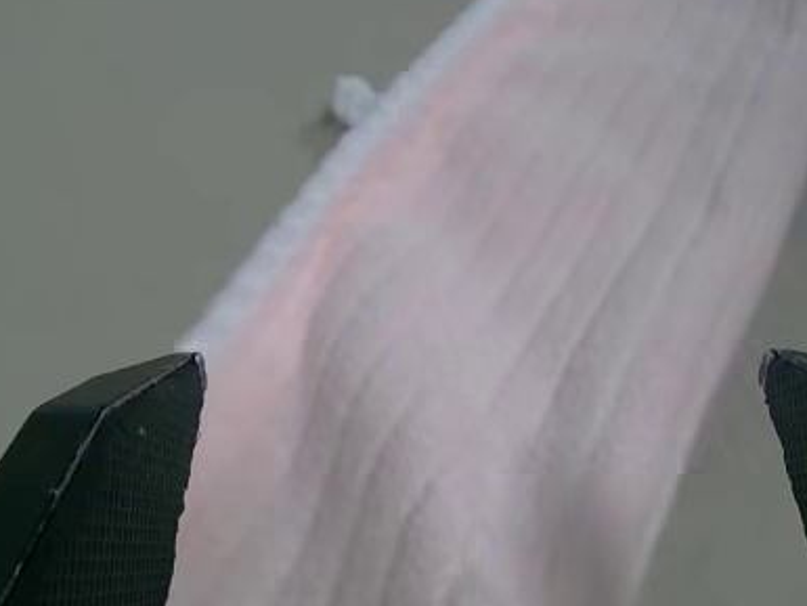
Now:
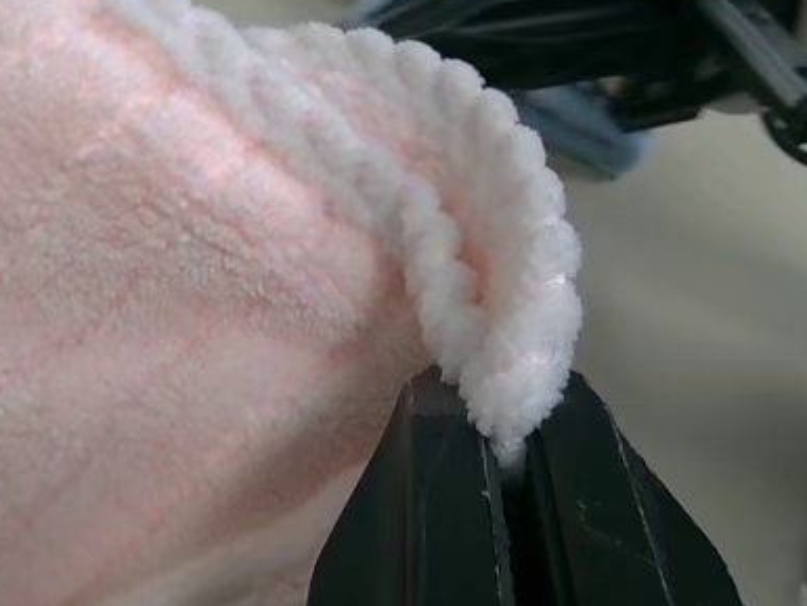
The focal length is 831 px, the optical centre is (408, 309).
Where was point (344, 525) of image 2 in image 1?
on the gripper
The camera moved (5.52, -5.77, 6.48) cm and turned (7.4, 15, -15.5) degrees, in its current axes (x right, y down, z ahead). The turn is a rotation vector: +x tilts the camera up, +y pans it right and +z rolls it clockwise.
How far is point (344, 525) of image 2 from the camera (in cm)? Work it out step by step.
Match in image 1: it moves with the camera, so can't triangulate
Depth ≈ 6.8 cm
